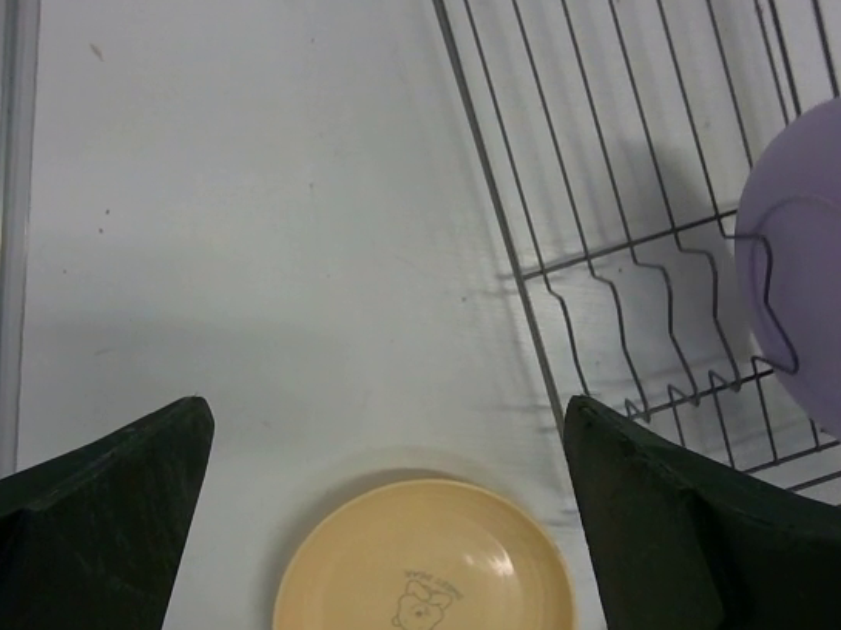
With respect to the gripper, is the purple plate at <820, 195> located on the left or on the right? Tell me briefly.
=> I'd say right.
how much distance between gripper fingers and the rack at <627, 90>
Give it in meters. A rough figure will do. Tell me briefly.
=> 0.34 meters away.
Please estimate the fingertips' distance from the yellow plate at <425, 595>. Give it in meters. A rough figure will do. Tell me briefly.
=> Something like 0.30 meters.
